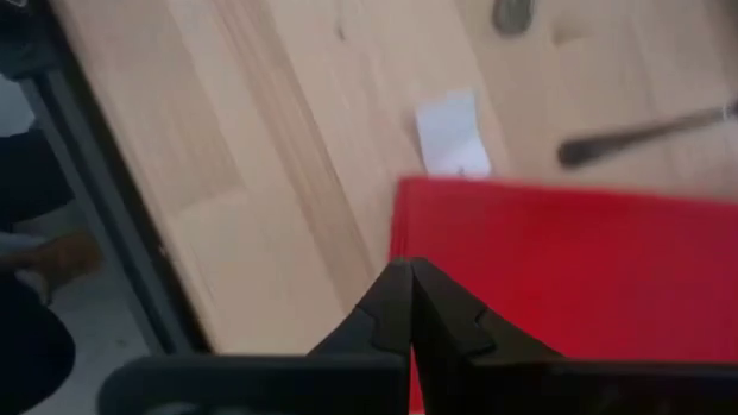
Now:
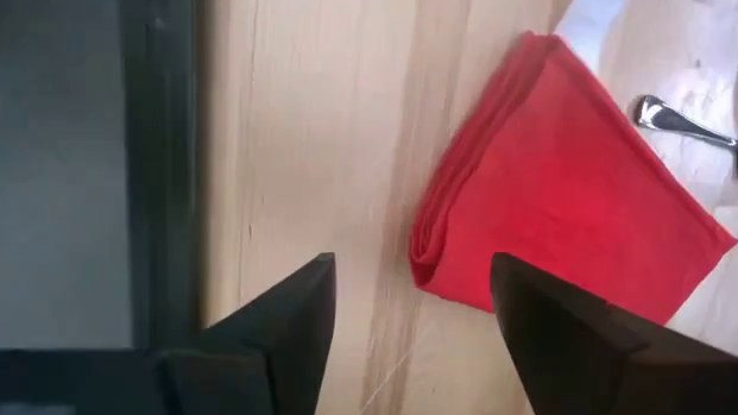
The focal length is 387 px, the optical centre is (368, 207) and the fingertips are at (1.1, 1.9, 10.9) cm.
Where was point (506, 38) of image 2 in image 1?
[385, 183]
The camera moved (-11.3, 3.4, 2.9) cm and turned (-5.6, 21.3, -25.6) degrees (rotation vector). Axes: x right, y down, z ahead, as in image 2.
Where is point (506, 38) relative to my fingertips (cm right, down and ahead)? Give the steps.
Match in image 1: (385, 183)
Lens distortion: small
With the camera's turn undone = (385, 183) rotated by (5.6, -21.3, 25.6) degrees = (259, 121)
Disparity in x = 259 - 506 = -247 px
Pixels from centre = 259 - 368 = -109 px
Depth = (focal length · move right - pixels from centre · move ahead) / disparity = (387 · (-11.3) - (-109) · 2.9) / (-247) = (-4373.1 - (-316.1)) / (-247) = -4057 / (-247) = 16.4 cm
Right of the camera = (x - centre x) · depth / focal length = (506 - 368) · 16.4 / 387 = 5.8 cm
Down from the camera = (y - centre y) · depth / focal length = (38 - 207) · 16.4 / 387 = -7.2 cm
From the fingertips = (right, down, depth) - fingertips = (5.8, -7.2, 16.4) - (1.1, 1.9, 10.9) = (4.7, -9.1, 5.5) cm
Between the fingers? no
